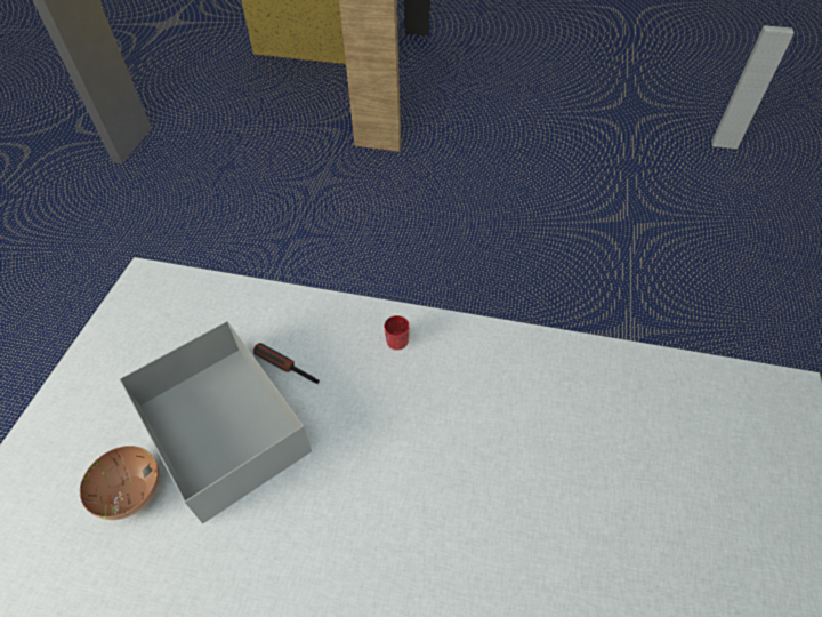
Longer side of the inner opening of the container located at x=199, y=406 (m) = 0.247 m
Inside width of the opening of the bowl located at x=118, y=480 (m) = 0.108 m
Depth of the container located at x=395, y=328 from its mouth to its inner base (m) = 0.044 m
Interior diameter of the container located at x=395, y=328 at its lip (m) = 0.042 m
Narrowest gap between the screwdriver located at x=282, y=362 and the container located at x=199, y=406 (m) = 0.013 m
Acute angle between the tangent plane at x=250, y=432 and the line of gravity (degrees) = 90 degrees
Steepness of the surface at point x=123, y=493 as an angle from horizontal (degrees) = 0 degrees
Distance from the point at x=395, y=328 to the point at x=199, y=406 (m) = 0.362 m
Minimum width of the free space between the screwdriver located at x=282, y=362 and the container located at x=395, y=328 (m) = 0.137 m
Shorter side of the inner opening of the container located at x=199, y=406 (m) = 0.186 m
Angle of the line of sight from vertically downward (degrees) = 39 degrees
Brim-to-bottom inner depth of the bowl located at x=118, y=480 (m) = 0.044 m
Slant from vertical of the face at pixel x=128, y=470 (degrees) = 57 degrees
